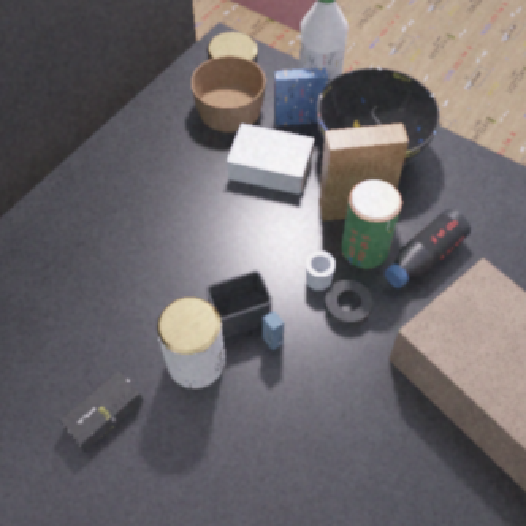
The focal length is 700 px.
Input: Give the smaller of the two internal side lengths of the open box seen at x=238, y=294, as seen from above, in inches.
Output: 2
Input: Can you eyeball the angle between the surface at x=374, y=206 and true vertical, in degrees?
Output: 90
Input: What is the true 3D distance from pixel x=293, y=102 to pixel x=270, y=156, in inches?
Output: 4
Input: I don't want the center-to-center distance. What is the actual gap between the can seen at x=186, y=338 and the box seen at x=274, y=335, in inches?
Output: 2
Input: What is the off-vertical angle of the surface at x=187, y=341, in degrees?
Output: 88
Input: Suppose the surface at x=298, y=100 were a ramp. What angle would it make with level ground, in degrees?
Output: 90
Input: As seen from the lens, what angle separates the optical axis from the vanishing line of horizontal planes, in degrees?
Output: 59
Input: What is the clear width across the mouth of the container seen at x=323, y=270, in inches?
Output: 1
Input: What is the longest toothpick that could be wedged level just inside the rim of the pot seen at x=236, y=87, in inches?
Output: 4
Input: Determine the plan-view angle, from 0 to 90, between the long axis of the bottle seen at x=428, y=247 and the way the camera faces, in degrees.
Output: 48
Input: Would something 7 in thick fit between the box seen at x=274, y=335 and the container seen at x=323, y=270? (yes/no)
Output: no
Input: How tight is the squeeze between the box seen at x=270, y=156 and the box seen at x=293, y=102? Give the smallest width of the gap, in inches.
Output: 2
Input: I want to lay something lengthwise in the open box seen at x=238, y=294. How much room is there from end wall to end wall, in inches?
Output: 3
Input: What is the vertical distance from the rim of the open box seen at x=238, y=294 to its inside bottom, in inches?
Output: 2
